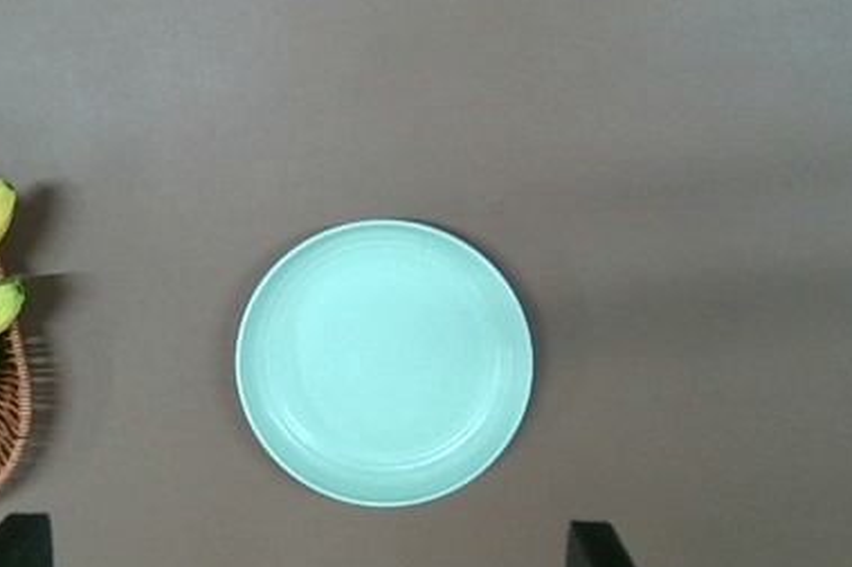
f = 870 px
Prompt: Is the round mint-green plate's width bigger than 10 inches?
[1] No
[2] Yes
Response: [1] No

